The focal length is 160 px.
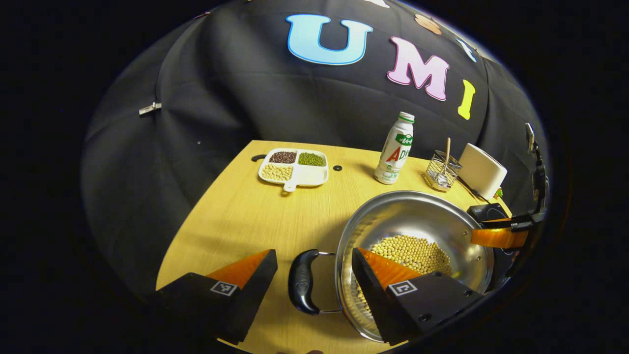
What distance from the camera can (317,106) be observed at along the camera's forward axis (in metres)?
0.512

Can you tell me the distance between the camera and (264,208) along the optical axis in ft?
0.885

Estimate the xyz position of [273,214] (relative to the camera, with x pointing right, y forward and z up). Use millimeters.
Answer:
(-69, 259, -69)

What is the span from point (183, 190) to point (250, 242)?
0.495 meters

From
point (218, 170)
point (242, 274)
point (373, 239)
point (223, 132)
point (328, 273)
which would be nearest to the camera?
point (242, 274)

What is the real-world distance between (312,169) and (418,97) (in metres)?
0.623

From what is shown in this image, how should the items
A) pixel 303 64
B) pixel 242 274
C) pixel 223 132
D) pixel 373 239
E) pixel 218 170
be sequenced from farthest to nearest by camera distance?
pixel 218 170 → pixel 223 132 → pixel 303 64 → pixel 373 239 → pixel 242 274

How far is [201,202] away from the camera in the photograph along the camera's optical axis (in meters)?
0.250

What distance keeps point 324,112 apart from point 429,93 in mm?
520

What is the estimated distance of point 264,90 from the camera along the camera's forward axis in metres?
0.432

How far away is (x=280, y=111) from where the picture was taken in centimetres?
49.5

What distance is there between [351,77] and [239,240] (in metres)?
0.633

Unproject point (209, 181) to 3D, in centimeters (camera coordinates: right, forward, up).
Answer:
(-43.1, 54.4, -0.9)

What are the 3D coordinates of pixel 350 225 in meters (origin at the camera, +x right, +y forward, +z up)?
(0.042, 0.169, -0.059)

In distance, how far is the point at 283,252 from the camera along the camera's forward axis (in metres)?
0.201

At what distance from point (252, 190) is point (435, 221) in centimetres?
36.6

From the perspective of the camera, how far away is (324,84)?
18.18 inches

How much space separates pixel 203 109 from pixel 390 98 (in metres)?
0.708

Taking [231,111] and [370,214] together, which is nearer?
[370,214]

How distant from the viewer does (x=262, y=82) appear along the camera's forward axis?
41.2cm

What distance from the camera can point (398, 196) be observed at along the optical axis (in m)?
0.215

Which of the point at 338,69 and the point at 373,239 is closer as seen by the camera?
the point at 373,239

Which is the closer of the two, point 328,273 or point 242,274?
point 242,274
